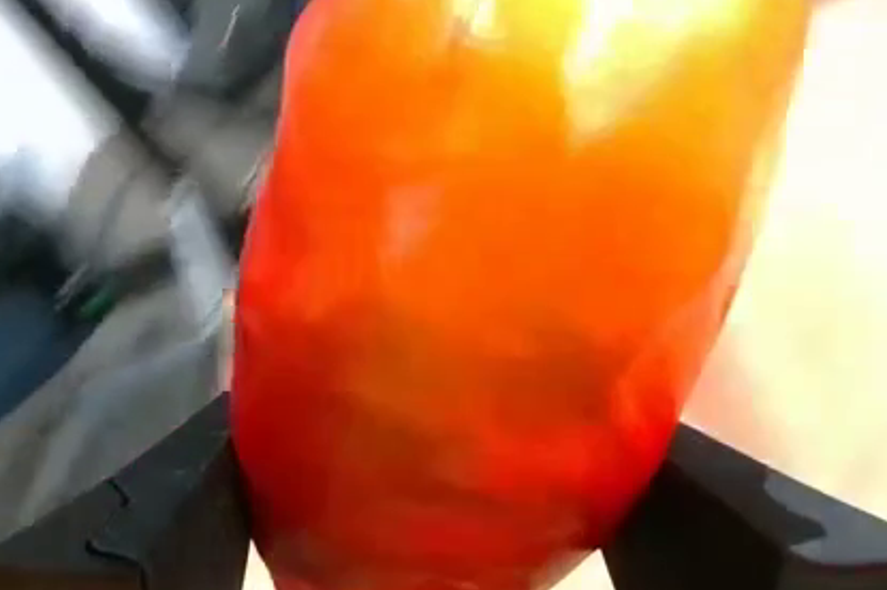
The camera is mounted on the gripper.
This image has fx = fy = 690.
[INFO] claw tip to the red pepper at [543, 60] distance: 6.5 centimetres
